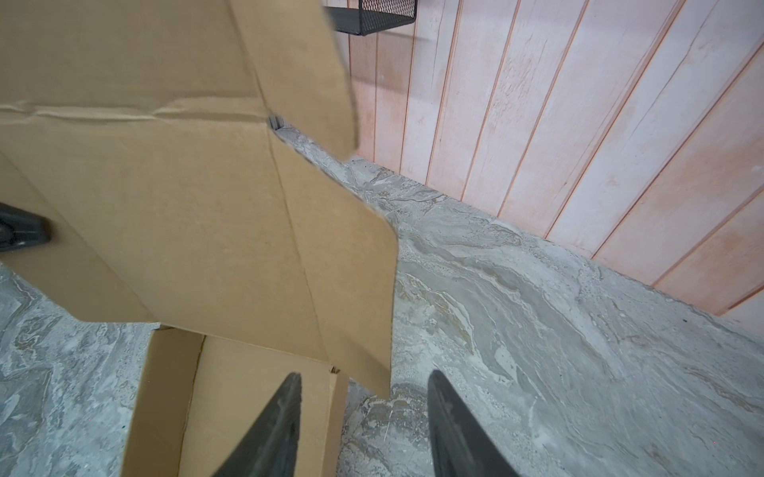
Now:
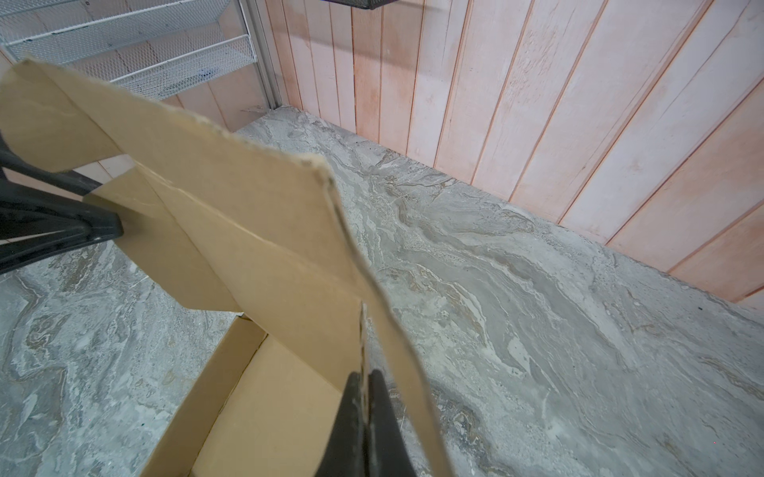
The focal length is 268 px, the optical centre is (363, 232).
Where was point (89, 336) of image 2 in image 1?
[78, 338]
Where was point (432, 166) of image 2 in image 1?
[424, 183]
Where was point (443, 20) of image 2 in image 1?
[431, 49]
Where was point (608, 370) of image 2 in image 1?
[595, 380]
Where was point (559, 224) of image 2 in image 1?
[545, 239]
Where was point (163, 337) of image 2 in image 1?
hidden
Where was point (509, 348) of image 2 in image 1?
[496, 356]
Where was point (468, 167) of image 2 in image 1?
[458, 184]
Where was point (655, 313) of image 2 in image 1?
[640, 324]
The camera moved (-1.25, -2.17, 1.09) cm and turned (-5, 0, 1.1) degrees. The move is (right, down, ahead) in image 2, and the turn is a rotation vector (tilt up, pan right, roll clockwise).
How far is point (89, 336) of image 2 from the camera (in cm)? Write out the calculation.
Match in image 1: (78, 338)
Lens distortion: small
Corrected for the turn = (78, 338) rotated by (5, 0, -1.1) degrees = (89, 317)
Parallax in y = 317 - 336 = -19 px
Pixels from centre = 317 - 232 = 85 px
Depth = (focal length * move down - pixels from centre * move ahead) / parallax = (268 * (-2.17) - 85 * 1.09) / (-19) = (-581.56 - 92.65) / (-19) = -674.21 / (-19) = 35.5 cm
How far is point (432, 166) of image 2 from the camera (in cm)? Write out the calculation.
Match in image 1: (424, 183)
Lens distortion: small
Corrected for the turn = (424, 183) rotated by (5, 0, -1.1) degrees = (424, 157)
Parallax in y = 157 - 166 = -9 px, too small to triangulate
Depth: about 52.2 cm
